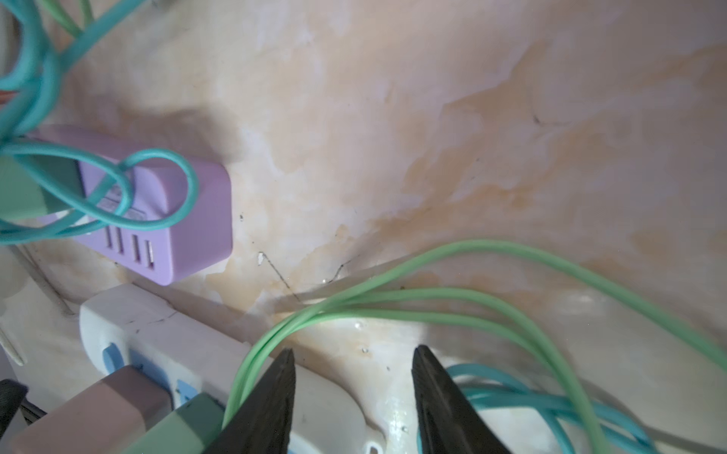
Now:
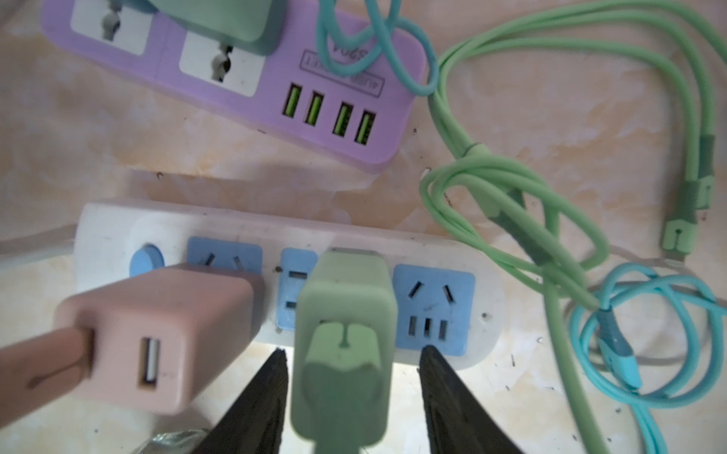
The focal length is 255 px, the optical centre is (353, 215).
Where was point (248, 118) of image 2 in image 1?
[96, 249]
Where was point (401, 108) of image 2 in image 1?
[162, 238]
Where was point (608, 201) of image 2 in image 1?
[456, 285]
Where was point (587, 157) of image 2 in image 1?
[415, 231]
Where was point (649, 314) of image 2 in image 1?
[541, 430]
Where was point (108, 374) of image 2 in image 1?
out of view
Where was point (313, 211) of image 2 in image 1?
[197, 291]
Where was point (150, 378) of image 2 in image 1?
out of view
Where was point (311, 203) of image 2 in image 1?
[193, 284]
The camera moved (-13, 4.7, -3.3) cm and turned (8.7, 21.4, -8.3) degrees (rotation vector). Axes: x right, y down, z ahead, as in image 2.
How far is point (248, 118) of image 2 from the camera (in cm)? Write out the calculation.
In image 1: (96, 249)
Lens distortion: small
Without the rotation = (96, 249) rotated by (-8.7, -21.4, 8.3) degrees = (-265, 253)
Parallax in x = -265 - 248 = -513 px
Pixels from centre = -265 - 353 = -618 px
Depth = (focal length × move right - pixels from centre × move ahead) / parallax = (255 × (-13) - (-618) × (-3.3)) / (-513) = (-3315 - 2039.4) / (-513) = -5354.4 / (-513) = 10.4 cm
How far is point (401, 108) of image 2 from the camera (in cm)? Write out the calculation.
In image 1: (162, 238)
Lens distortion: small
Without the rotation = (162, 238) rotated by (-8.7, -21.4, 8.3) degrees = (-74, 248)
Parallax in x = -74 - 401 = -475 px
Pixels from centre = -74 - 353 = -427 px
Depth = (focal length × move right - pixels from centre × move ahead) / parallax = (255 × (-13) - (-427) × (-3.3)) / (-475) = (-3315 - 1409.1) / (-475) = -4724.1 / (-475) = 9.9 cm
